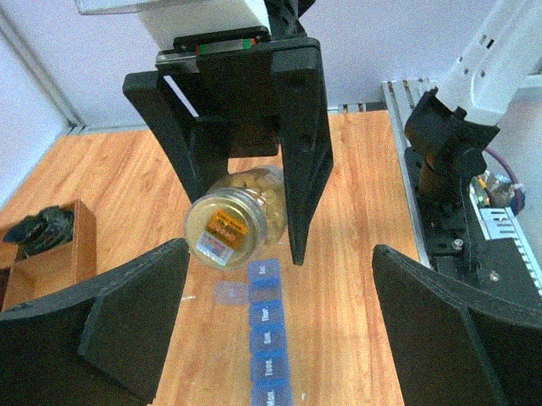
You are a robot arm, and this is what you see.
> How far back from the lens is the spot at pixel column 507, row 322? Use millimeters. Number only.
62
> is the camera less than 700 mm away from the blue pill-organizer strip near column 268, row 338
yes
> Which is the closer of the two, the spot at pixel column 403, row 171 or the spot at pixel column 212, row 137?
spot at pixel column 212, row 137
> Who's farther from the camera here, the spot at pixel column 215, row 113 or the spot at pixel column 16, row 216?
spot at pixel column 16, row 216
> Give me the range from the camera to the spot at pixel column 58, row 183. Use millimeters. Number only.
627
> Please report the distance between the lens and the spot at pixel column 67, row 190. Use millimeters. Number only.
608
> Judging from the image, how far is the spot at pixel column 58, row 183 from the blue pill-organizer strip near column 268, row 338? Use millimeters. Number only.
526
